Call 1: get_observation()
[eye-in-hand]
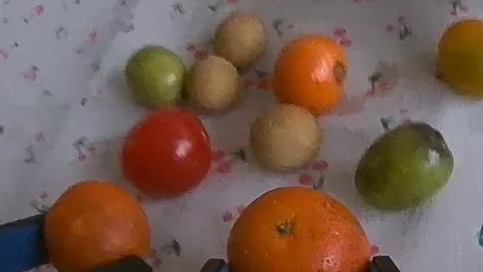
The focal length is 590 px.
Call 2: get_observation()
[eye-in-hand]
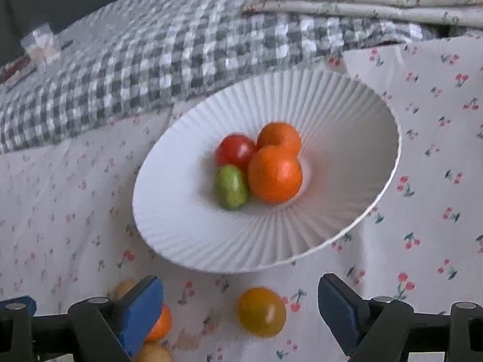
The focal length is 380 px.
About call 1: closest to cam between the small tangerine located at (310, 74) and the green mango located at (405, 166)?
the green mango
